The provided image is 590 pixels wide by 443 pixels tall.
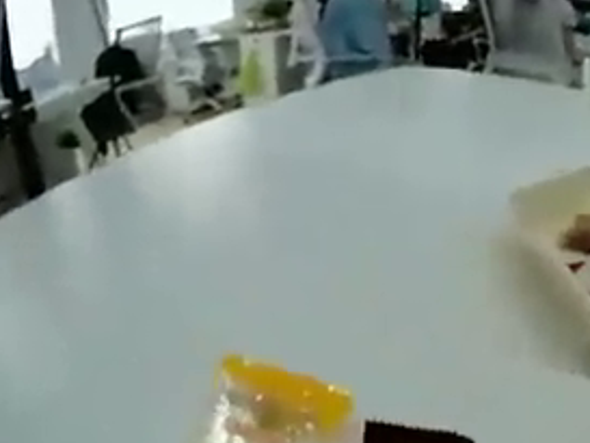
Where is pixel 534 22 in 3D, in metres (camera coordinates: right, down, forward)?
(1.010, -0.949, 1.725)

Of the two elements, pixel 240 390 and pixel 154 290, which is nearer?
pixel 240 390

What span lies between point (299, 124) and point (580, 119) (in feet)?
1.26

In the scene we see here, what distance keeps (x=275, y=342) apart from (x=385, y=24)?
7.359 ft

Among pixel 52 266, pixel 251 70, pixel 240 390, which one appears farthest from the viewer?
pixel 251 70

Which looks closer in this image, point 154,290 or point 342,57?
point 154,290

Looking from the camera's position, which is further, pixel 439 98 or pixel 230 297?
pixel 439 98

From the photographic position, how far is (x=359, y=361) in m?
0.19

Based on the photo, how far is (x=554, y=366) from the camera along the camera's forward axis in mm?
164

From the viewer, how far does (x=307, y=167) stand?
413 millimetres

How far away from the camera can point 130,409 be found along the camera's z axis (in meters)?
0.18

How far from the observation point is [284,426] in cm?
14.6

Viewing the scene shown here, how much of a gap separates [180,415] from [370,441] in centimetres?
8.2

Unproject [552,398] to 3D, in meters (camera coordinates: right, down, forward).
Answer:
(0.100, 0.069, 0.149)

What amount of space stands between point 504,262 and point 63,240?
0.33 meters

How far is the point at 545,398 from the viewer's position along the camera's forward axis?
0.490ft

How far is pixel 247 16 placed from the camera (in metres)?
4.03

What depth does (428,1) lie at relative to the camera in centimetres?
348.2

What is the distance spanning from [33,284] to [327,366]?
23.2cm

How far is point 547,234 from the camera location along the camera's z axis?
9.61 inches

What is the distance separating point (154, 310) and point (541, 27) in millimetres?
2078

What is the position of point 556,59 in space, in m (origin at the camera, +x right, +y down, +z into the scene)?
(1.089, -0.763, 1.685)

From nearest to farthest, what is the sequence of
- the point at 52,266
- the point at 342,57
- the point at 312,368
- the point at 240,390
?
the point at 240,390, the point at 312,368, the point at 52,266, the point at 342,57
